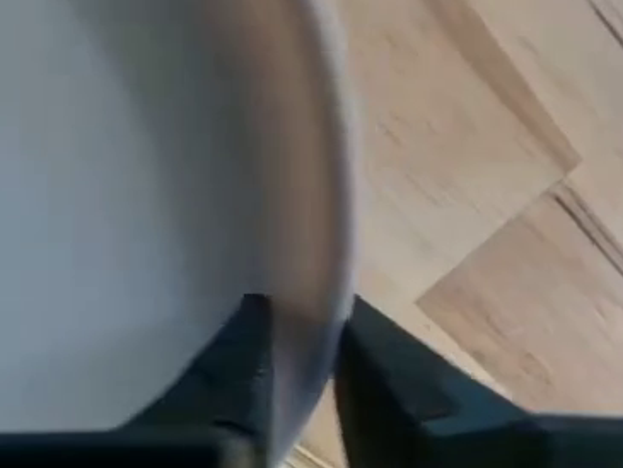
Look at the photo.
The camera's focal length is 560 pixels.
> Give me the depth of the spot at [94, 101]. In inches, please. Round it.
4 inches
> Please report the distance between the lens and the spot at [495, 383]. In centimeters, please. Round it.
14 centimeters
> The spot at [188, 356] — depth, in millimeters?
115 millimeters
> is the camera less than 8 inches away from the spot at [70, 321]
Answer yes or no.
yes
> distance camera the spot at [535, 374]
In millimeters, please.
142 millimeters
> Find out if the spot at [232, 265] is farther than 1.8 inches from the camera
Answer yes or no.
yes
